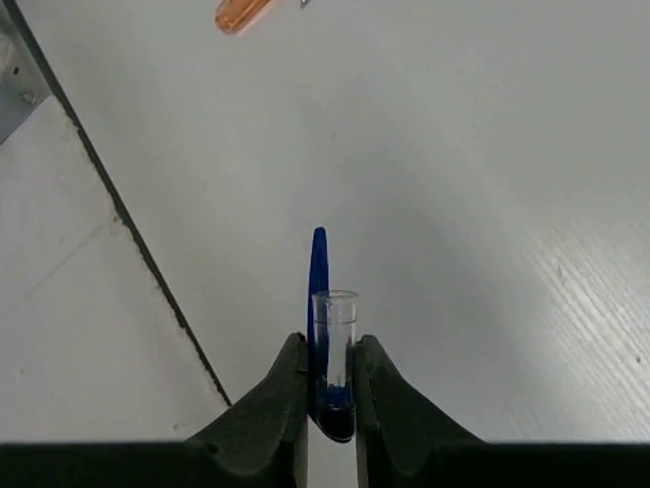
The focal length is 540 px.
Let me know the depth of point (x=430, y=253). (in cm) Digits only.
33.7
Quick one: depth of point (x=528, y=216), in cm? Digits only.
31.8
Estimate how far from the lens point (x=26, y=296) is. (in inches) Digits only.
17.7
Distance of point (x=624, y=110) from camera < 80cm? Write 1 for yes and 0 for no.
1
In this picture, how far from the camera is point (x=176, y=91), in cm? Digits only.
41.5
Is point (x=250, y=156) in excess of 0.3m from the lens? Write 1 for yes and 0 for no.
1
